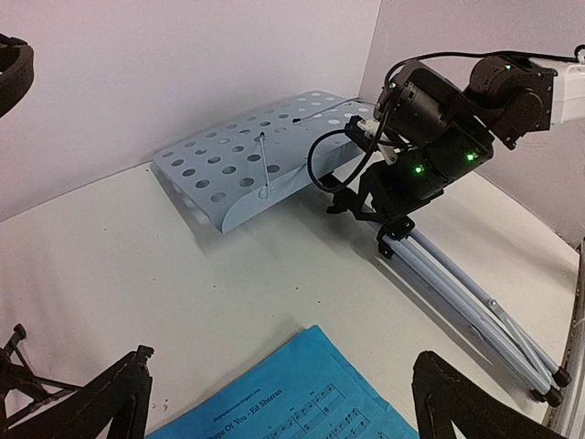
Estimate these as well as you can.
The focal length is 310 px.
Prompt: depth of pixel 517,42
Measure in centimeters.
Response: 47 cm

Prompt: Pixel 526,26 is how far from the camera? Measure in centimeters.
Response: 44 cm

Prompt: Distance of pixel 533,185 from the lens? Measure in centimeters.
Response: 57 cm

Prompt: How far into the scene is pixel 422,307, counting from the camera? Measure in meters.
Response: 0.36 m

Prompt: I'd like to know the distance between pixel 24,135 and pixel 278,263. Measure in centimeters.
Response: 42 cm

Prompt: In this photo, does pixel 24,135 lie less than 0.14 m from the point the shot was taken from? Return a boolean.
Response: False

